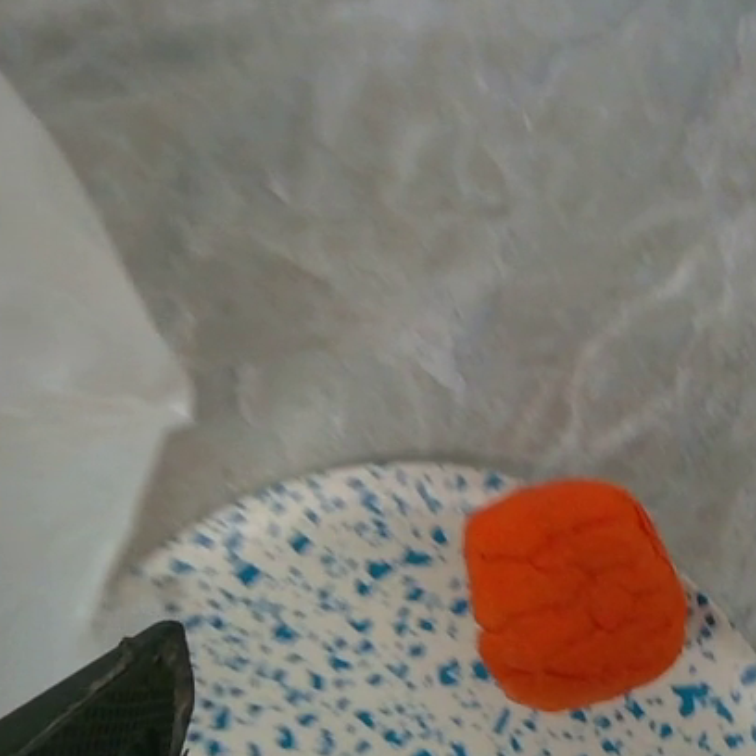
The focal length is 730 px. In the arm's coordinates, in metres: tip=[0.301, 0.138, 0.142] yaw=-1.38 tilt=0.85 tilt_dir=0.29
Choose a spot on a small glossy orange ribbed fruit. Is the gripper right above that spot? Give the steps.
Small glossy orange ribbed fruit: at (573, 593)
Going straight down, the gripper lands at: (535, 675)
Gap right in the picture ≈ 0.009 m
Gap up in the picture ≈ 0.018 m
Picture right, in the arm's axes = (cos(yaw), sin(yaw)) = (cos(-1.38), sin(-1.38)) = (0.190, -0.982)
Picture up, in the arm's axes = (-sin(yaw), cos(yaw)) = (0.982, 0.190)
Move = gap right × picture right + gap up × picture up = 0.009 × (0.190, -0.982) + 0.018 × (0.982, 0.190) = (0.019, -0.005) m
Goal = tip + move = (0.301, 0.138) + (0.019, -0.005) = (0.320, 0.133) m
Length of the move = √(0.019² + (-0.005)²) = 0.01965 m
Lined up (within 0.02 m)? 0.01965 < 0.02, so yes
